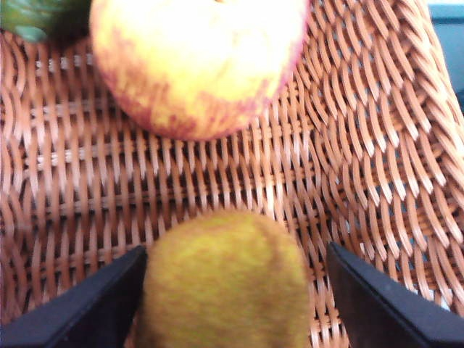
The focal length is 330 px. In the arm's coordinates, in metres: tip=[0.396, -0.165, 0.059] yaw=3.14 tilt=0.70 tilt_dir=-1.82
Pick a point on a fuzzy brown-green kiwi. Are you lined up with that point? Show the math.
Fuzzy brown-green kiwi: pixel (225, 283)
Going straight down, the gripper lands at: (240, 253)
Gap right in the picture ≈ -0.010 m
Gap up in the picture ≈ -0.011 m
Picture right, in the arm's axes = (cos(yaw), sin(yaw)) = (cos(3.14), sin(3.14)) = (-1.000, 0.002)
Picture up, in the arm's axes = (-sin(yaw), cos(yaw)) = (-0.002, -1.000)
Move = gap right * picture right + gap up * picture up = -0.010 * (-1.000, 0.002) + (-0.011) * (-0.002, -1.000) = (0.010, 0.011) m
New position = tip + move = (0.396, -0.165) + (0.010, 0.011) = (0.406, -0.154) m
Length of the move = sqrt(0.010^2 + 0.011^2) = 0.015 m
Lined up (within 0.02 m)? 0.015 < 0.02, so yes
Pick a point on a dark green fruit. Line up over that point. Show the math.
Dark green fruit: pixel (36, 14)
Going straight down, the gripper lands at: (240, 253)
Gap right in the picture ≈ -0.076 m
Gap up in the picture ≈ 0.081 m
Picture right, in the arm's axes = (cos(yaw), sin(yaw)) = (cos(3.14), sin(3.14)) = (-1.000, 0.002)
Picture up, in the arm's axes = (-sin(yaw), cos(yaw)) = (-0.002, -1.000)
Move = gap right * picture right + gap up * picture up = -0.076 * (-1.000, 0.002) + 0.081 * (-0.002, -1.000) = (0.076, -0.081) m
New position = tip + move = (0.396, -0.165) + (0.076, -0.081) = (0.472, -0.246) m
Length of the move = sqrt(0.076^2 + (-0.081)^2) = 0.111 m
Lined up before the move (within 0.02 m)? 0.111 >= 0.02, so no
